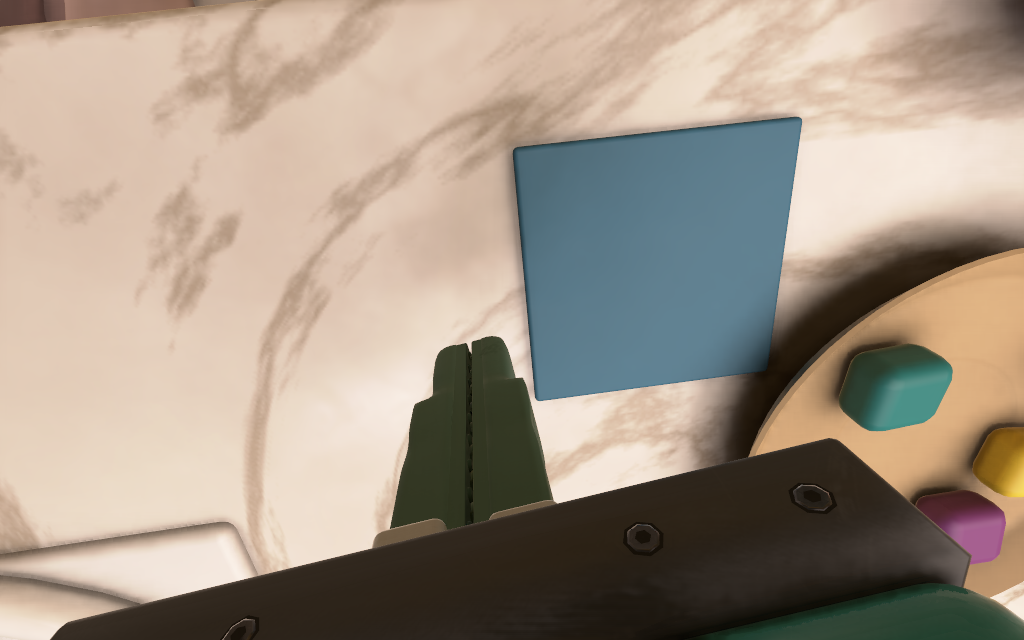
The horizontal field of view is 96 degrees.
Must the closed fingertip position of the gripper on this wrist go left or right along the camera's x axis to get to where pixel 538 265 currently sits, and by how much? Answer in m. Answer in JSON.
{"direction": "right", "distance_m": 0.022}

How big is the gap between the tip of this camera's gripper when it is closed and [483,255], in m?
0.054

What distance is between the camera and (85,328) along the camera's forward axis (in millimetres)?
183

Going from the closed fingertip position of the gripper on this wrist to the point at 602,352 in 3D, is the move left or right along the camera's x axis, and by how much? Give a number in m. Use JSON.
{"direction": "right", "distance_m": 0.051}

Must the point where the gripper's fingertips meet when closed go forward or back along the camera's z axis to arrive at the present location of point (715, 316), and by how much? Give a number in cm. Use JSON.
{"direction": "forward", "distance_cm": 5.0}

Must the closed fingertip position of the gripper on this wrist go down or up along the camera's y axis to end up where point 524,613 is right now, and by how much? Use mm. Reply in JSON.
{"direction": "down", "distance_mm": 17}

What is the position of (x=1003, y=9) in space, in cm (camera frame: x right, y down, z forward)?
(17.9, -11.3, 16.8)

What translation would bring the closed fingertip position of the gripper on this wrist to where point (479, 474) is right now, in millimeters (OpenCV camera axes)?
(5, 15, -60)

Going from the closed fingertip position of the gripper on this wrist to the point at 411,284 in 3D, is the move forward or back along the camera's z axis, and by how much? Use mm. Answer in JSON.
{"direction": "forward", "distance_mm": 37}

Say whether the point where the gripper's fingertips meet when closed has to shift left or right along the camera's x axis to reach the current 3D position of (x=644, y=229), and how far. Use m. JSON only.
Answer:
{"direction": "right", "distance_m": 0.064}

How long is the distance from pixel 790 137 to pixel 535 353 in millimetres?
129

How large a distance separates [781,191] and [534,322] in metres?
0.111

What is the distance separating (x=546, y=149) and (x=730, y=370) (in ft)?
0.429

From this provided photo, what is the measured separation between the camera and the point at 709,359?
0.687 ft

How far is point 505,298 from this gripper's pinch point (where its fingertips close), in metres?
0.050

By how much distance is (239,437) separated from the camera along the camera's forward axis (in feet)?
0.686

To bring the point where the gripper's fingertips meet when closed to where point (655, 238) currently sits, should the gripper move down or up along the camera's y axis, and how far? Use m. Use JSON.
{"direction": "up", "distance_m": 0.048}

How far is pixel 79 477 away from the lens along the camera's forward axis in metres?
0.210

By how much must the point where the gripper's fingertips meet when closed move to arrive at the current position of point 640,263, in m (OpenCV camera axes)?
(0.064, -0.039, 0.037)

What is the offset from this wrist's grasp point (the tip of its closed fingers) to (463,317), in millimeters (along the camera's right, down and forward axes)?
(-9, -17, 45)
